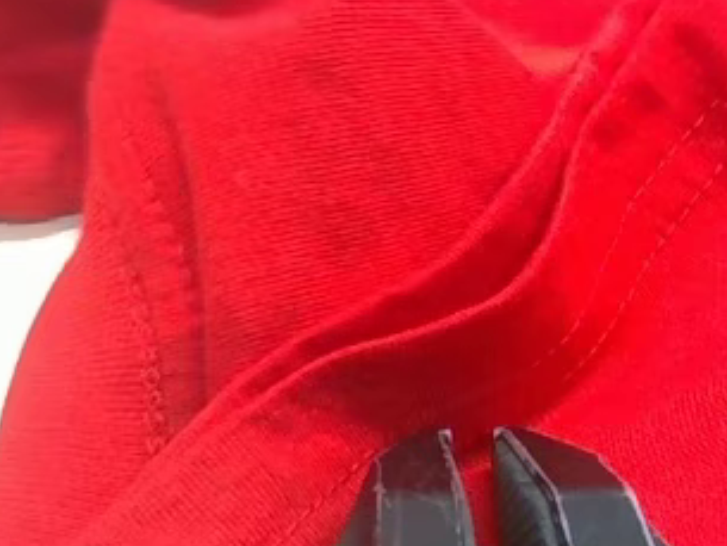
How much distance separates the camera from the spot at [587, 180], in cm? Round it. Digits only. 11
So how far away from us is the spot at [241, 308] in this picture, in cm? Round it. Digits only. 10
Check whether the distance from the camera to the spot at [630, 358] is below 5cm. Nope.
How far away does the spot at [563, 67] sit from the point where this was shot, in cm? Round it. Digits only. 13
